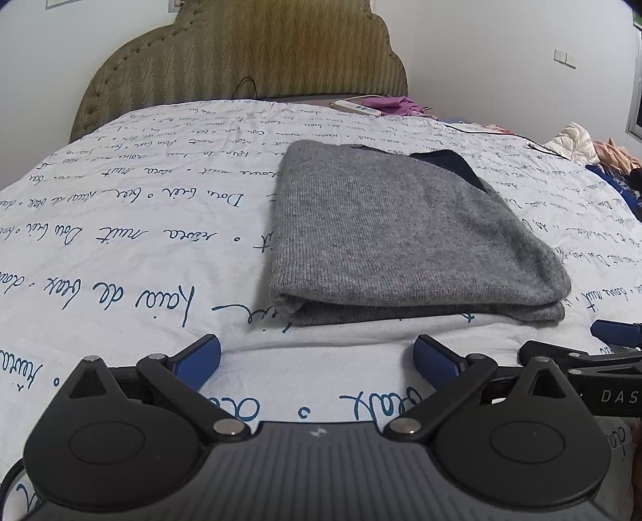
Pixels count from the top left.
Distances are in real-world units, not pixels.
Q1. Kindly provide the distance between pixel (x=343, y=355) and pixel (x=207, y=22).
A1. Roughly 113.9 centimetres.

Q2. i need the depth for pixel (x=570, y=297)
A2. Roughly 19.4 centimetres.

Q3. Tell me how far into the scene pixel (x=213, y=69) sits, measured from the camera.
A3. Roughly 86.0 centimetres.

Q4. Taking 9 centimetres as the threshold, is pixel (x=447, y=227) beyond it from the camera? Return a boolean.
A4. True

